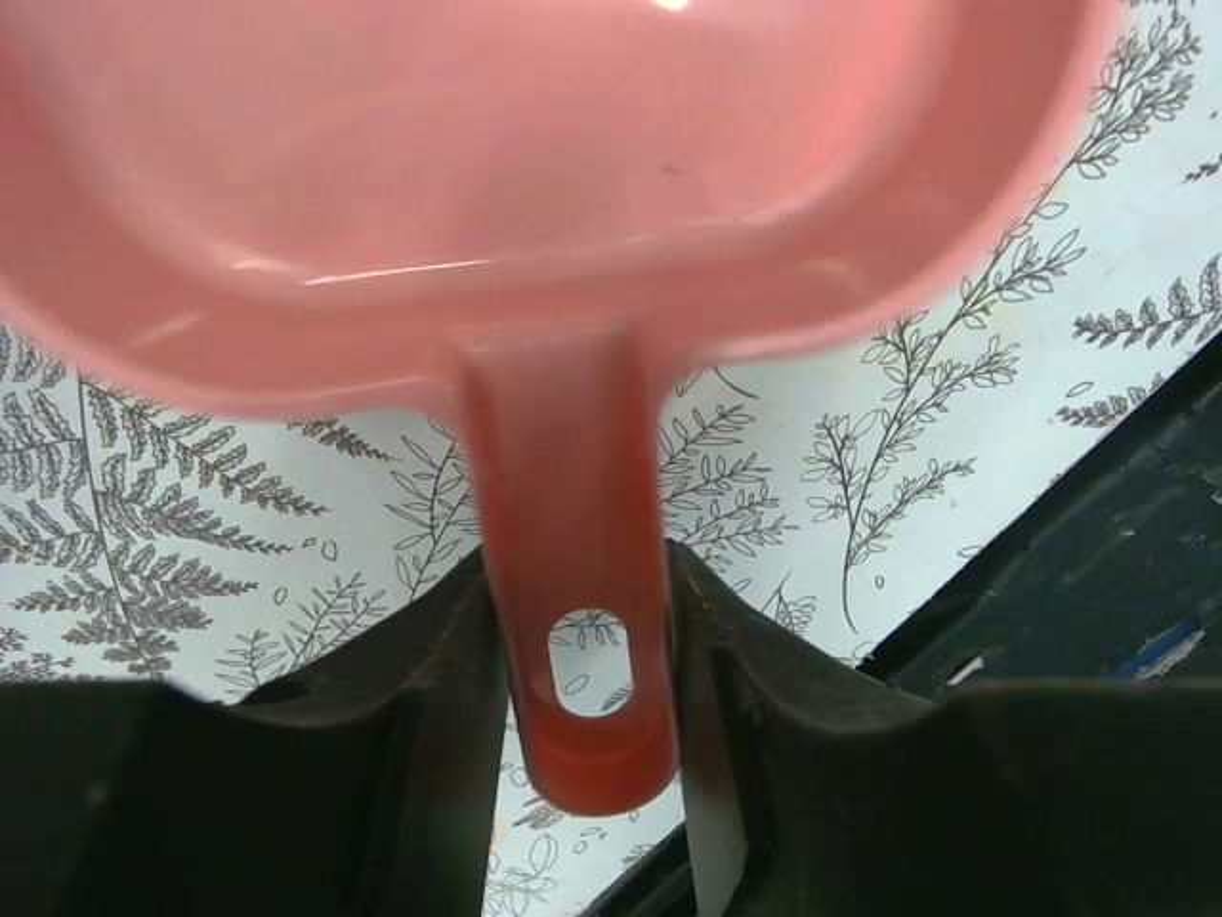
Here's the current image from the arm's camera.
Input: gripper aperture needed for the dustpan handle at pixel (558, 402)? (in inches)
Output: 1.1 inches or so.
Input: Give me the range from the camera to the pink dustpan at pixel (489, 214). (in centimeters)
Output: 11.5 centimeters.
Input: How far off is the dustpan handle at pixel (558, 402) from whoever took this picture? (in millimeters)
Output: I'd say 111 millimeters.
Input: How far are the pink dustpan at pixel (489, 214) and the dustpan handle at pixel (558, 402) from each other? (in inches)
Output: 1.2 inches or so.
